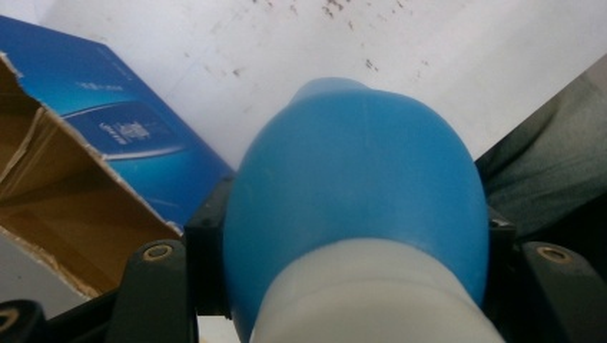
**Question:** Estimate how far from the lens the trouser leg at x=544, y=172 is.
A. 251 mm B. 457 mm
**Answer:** B

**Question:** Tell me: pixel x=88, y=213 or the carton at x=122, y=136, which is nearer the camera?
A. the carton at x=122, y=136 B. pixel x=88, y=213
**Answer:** A

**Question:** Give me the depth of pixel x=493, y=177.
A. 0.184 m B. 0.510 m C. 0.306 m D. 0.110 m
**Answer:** B

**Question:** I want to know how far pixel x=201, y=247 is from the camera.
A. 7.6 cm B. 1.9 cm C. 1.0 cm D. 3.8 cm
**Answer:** A

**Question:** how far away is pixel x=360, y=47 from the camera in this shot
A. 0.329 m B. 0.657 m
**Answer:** A

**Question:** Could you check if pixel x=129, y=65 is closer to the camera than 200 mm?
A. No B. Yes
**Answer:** A

